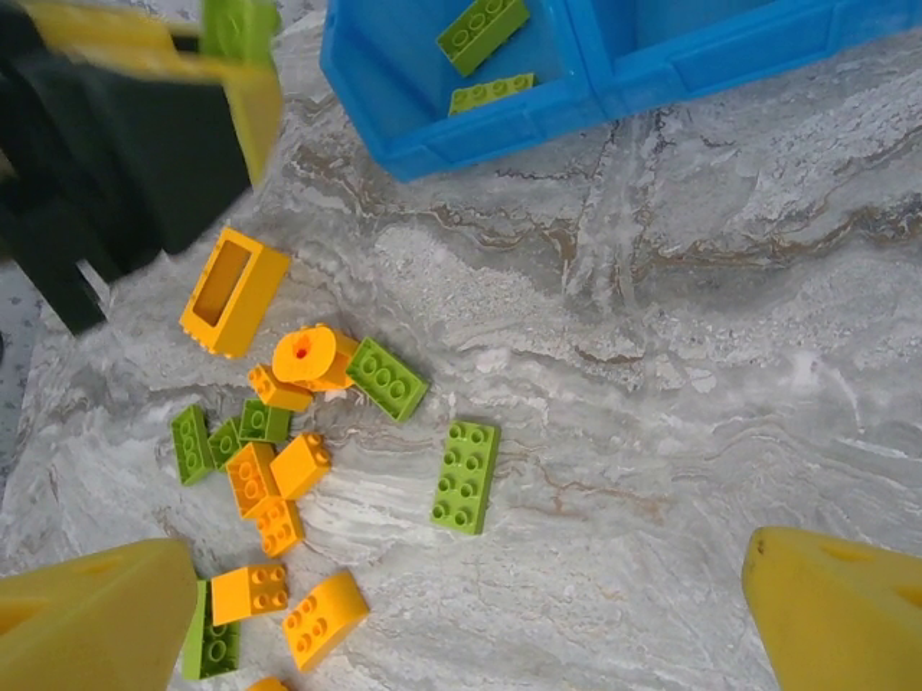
Which border of the frame, right or left, lies furthest from the orange brick at pixel (251, 590)? Answer in JSON.

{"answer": "right"}

Say the blue bin at pixel (607, 58) is blown rightward. Does it drift toward the middle or the edge of the image? Answer in JSON.

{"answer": "the edge"}

Which of the image's two halves, right or left, should you print if you want the part of the blue bin at pixel (607, 58) in the print? Answer in JSON.

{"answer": "right"}

